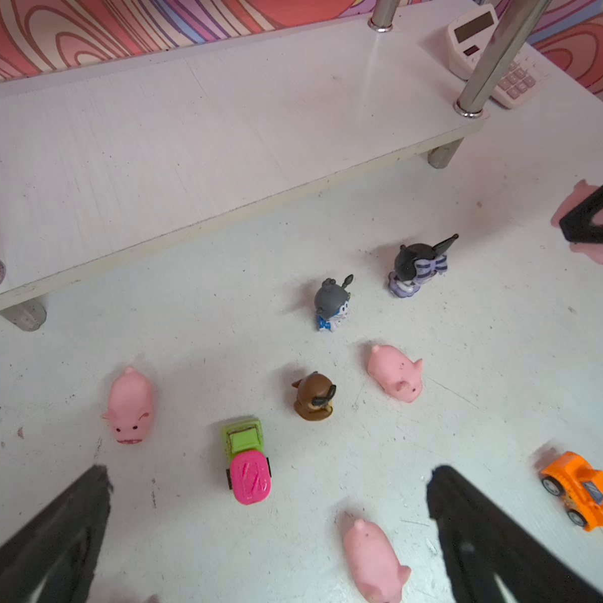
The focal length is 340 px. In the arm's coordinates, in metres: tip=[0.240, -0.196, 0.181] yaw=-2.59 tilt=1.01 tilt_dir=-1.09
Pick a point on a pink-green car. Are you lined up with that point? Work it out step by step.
Pink-green car: pixel (246, 465)
Where the gripper would land, going straight down: (245, 498)
Gap right in the image ≈ 0.001 m
Gap up in the image ≈ 0.018 m
Image right, in the arm's axes = (cos(yaw), sin(yaw)) = (cos(-2.59), sin(-2.59)) = (-0.852, -0.524)
Image up, in the arm's axes = (-sin(yaw), cos(yaw)) = (0.524, -0.852)
Move = gap right * image right + gap up * image up = 0.001 * (-0.852, -0.524) + 0.018 * (0.524, -0.852) = (0.009, -0.016) m
Goal = tip + move = (0.240, -0.196) + (0.009, -0.016) = (0.249, -0.212) m
Distance to move = sqrt(0.009^2 + (-0.016)^2) = 0.018 m
Lined up (within 0.02 m)? 0.018 < 0.02, so yes
